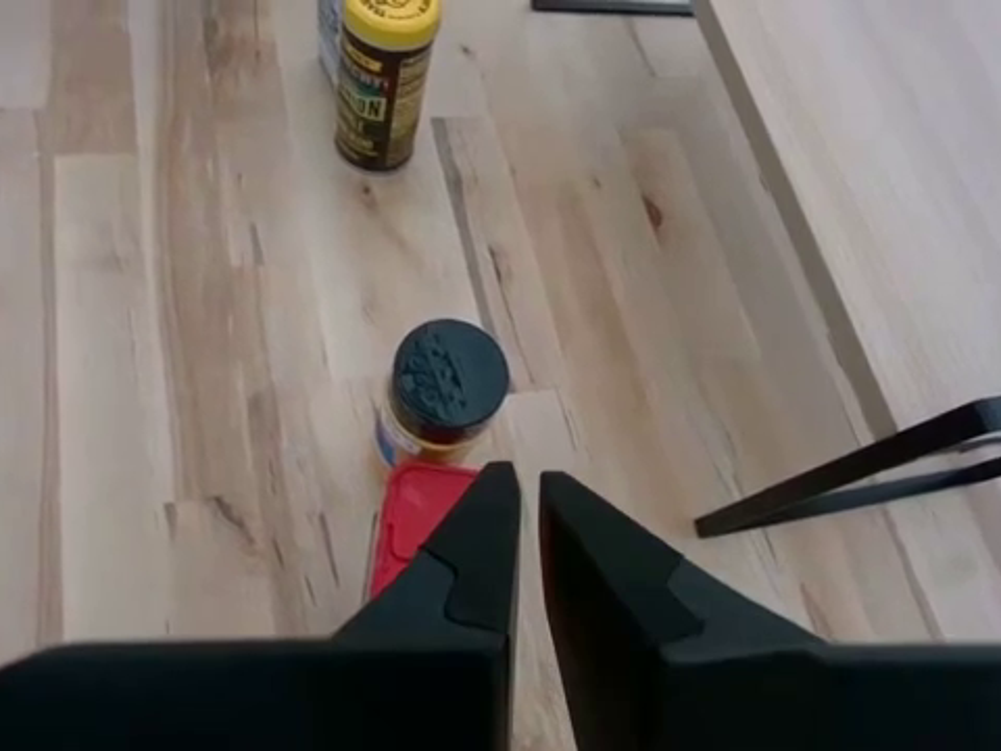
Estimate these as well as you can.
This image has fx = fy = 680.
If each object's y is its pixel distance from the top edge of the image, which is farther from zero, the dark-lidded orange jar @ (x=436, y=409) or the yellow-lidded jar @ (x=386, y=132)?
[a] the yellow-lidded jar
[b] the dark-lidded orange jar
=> [b] the dark-lidded orange jar
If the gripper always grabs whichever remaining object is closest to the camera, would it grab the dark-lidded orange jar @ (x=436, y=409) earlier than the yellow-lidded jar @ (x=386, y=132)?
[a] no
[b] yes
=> [b] yes
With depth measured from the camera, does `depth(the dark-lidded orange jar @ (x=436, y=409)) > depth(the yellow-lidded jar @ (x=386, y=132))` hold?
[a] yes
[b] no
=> [b] no
